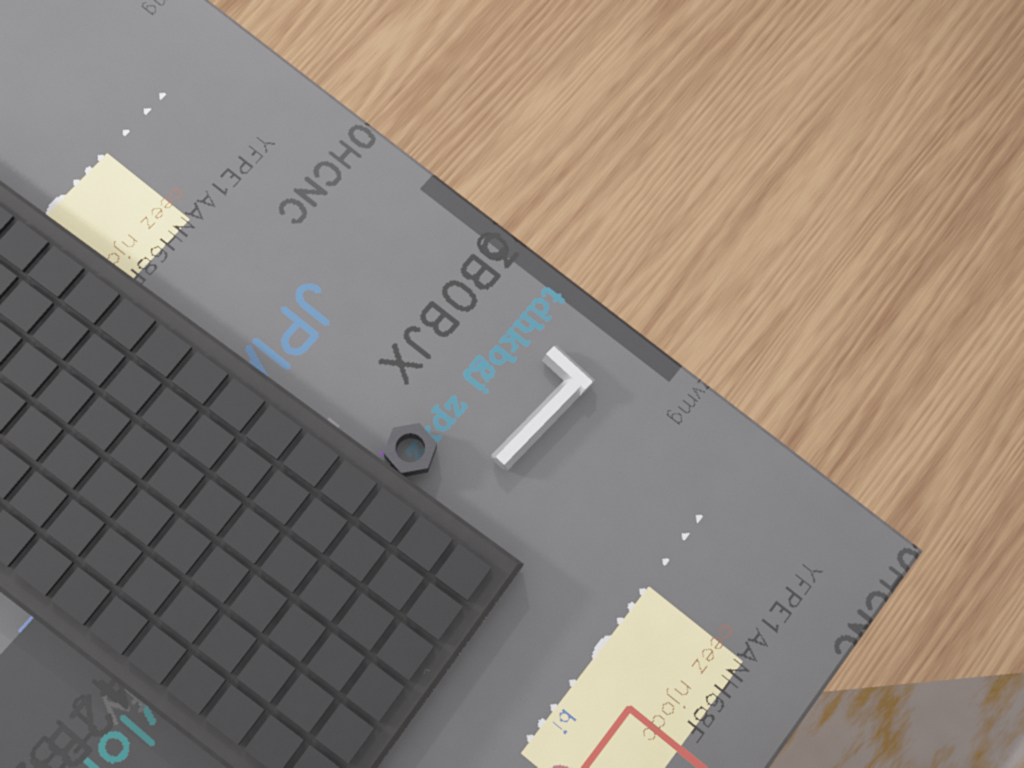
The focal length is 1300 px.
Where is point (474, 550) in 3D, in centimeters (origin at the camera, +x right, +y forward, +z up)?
(-1.5, 51.9, -6.6)

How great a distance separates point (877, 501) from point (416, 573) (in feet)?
3.640

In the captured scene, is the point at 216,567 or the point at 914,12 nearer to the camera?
the point at 216,567

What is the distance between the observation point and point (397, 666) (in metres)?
0.503

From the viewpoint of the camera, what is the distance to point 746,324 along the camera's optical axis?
1565 mm

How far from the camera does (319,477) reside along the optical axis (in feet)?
1.706

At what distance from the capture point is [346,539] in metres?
0.514

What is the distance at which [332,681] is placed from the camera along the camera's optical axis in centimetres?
50.0

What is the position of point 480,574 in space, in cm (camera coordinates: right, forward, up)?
(-1.2, 51.3, -7.5)

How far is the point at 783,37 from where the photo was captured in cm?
166.8

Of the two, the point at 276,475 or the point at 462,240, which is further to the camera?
the point at 462,240

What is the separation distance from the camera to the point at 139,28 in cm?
58.5

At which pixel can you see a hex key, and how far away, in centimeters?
(546, 409), 54.1 centimeters

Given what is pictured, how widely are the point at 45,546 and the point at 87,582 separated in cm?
2.2

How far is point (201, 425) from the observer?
0.523 meters

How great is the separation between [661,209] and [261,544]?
3.792ft

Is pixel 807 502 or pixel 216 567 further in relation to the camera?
pixel 807 502

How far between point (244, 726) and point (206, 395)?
131mm
